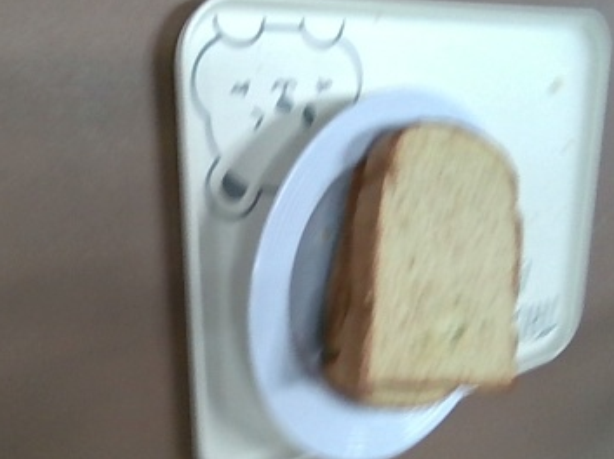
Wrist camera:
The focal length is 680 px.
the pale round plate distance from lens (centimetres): 40
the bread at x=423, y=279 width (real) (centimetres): 11
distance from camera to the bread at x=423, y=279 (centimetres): 35
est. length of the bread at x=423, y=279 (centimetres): 15
